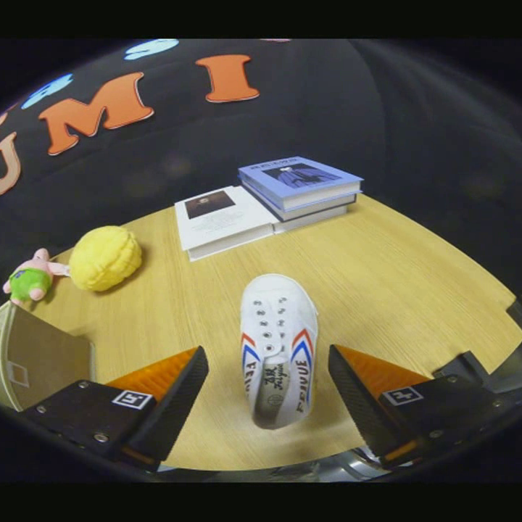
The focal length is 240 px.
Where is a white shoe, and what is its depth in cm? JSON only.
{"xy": [278, 348], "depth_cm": 18.8}
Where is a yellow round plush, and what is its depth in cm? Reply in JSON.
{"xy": [106, 258], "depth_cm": 32.8}
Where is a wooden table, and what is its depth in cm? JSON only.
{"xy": [412, 283], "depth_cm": 29.6}
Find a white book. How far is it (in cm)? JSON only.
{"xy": [220, 217], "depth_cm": 43.8}
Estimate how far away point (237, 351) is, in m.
0.26
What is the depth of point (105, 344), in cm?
27.9
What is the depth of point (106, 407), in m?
0.06
